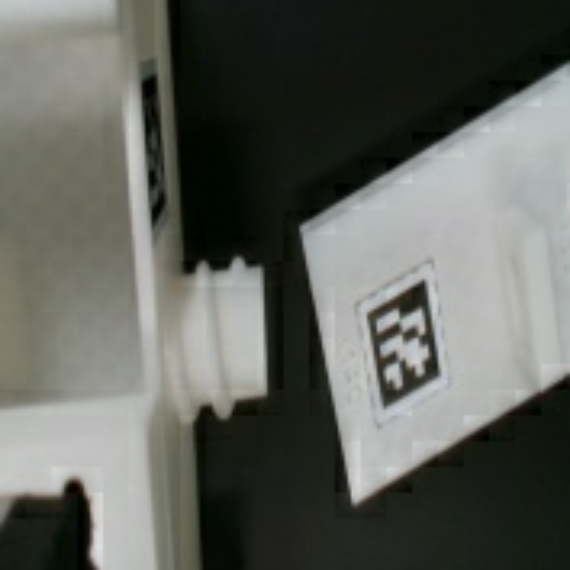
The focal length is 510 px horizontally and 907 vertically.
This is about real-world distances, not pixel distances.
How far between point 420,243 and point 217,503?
0.280 feet

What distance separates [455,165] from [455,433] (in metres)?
0.051

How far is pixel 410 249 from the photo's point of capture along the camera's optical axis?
16.0 centimetres

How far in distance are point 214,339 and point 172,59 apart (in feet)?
0.183

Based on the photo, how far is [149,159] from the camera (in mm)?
125

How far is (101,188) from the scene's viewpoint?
16.1 cm

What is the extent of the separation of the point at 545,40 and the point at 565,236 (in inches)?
1.45

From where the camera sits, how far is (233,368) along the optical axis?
133 millimetres

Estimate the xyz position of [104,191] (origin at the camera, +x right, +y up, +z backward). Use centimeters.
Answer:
(-5.6, 1.6, -16.1)

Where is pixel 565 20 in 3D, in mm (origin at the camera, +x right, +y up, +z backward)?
(92, 49, -161)

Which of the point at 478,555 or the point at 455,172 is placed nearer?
the point at 455,172

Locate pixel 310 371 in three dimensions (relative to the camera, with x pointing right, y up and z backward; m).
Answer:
(0.009, -0.017, -0.174)

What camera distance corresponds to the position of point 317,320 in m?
0.172

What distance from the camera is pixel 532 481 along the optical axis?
186 millimetres

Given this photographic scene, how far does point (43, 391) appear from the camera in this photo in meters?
0.170

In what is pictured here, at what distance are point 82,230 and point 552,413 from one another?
0.166 metres

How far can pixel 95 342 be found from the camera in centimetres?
16.8

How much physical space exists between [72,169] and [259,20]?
6.3 cm

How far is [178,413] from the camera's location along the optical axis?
13.4 cm

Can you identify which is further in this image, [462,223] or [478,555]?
[478,555]

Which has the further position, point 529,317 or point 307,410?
point 307,410
